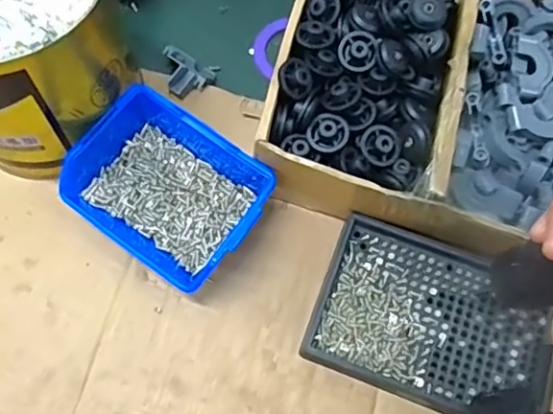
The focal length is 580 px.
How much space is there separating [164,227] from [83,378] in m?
0.098

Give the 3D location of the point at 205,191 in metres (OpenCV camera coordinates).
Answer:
(-0.045, -0.010, 0.363)

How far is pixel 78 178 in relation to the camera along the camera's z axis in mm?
345

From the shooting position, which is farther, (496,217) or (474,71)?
(474,71)

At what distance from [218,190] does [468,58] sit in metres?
0.169

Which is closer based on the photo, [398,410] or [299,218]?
[398,410]

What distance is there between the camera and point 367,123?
336mm

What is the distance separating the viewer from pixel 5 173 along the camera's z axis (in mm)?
372

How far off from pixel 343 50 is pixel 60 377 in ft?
0.825

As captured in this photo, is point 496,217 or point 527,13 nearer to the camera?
point 496,217

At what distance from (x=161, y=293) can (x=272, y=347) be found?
74mm

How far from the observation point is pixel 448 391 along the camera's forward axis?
32.7 centimetres

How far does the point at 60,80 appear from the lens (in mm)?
338

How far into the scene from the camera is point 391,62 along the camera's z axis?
13.26 inches

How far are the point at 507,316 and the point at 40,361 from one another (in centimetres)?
27.3

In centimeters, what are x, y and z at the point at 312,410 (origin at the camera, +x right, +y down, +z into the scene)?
(2.0, 11.6, 33.4)

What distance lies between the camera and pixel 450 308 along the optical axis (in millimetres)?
344

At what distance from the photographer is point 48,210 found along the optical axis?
1.186 feet

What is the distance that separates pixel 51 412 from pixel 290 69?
23.6cm

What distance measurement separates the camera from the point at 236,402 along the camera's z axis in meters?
0.333

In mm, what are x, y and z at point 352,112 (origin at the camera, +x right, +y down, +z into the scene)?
(44, -55, 334)
